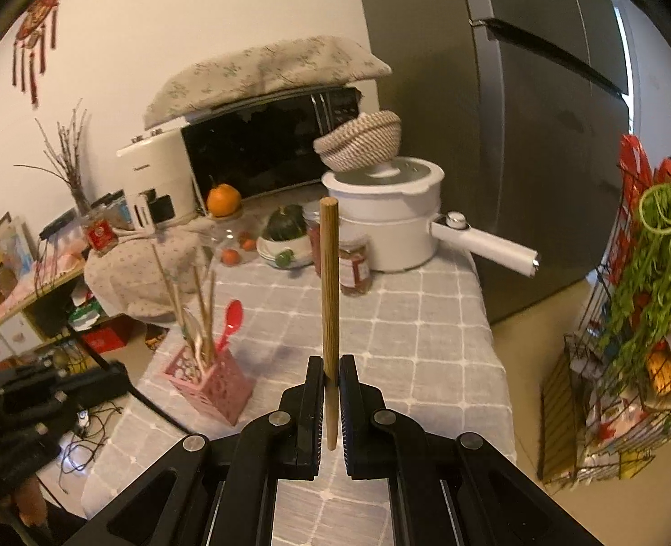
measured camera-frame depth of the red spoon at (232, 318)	307 millimeters
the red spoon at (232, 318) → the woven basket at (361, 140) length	355 millimeters
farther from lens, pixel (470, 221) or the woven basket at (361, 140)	pixel (470, 221)
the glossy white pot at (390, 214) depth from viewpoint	455 millimeters
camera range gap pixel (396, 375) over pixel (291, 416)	280 millimeters
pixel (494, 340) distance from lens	717 millimeters
